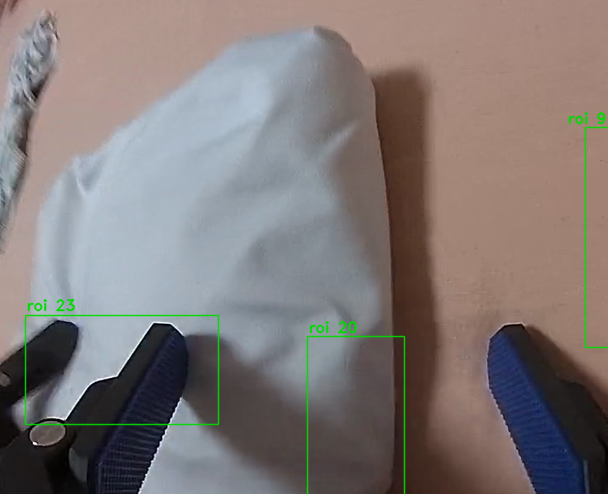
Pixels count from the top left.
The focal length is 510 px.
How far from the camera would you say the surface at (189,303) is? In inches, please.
5.2 inches

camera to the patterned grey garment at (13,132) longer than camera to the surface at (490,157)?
yep

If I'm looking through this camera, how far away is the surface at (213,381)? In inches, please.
4.9 inches

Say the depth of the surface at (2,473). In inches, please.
2.6 inches

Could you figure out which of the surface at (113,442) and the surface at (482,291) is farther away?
the surface at (482,291)

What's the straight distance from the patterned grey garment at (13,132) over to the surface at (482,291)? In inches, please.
22.9 inches

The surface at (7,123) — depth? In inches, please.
21.1 inches

